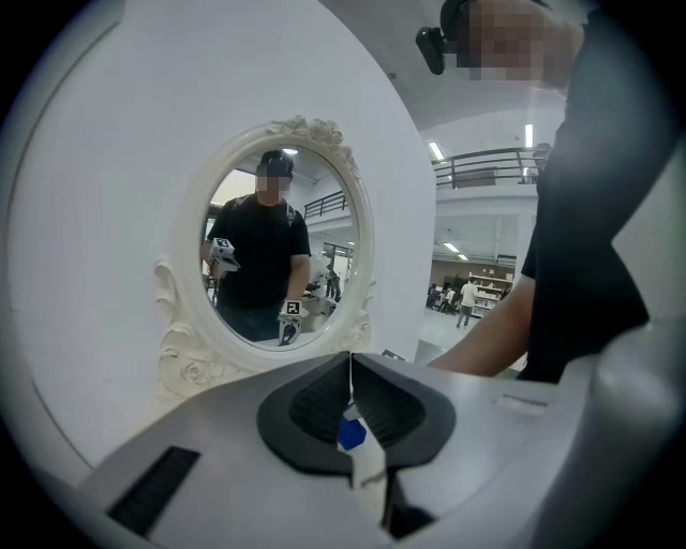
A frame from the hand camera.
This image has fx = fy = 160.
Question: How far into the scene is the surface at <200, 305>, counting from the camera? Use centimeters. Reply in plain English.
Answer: The depth at the surface at <200, 305> is 25.7 cm.

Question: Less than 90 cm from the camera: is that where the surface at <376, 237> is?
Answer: yes

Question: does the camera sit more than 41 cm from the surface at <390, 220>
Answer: yes

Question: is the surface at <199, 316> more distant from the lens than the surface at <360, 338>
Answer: no

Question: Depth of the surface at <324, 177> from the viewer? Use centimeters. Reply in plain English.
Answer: Along the camera's viewing axis, the surface at <324, 177> is 44.9 cm out.

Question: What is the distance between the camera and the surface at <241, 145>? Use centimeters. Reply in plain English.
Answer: Judging by eye, the surface at <241, 145> is 25.3 cm from the camera.

